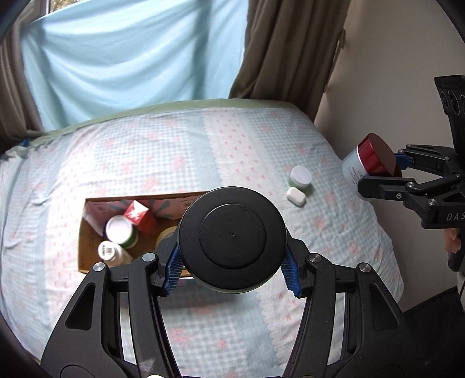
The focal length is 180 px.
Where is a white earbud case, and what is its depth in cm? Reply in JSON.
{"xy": [296, 196], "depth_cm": 48.6}
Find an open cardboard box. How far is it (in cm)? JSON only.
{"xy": [84, 233], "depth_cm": 27.7}
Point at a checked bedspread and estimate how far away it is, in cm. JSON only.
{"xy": [180, 151], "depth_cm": 55.0}
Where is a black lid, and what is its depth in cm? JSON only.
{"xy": [232, 240], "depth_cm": 7.5}
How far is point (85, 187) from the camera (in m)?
0.419
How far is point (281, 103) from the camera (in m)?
0.819
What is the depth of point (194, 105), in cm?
70.3
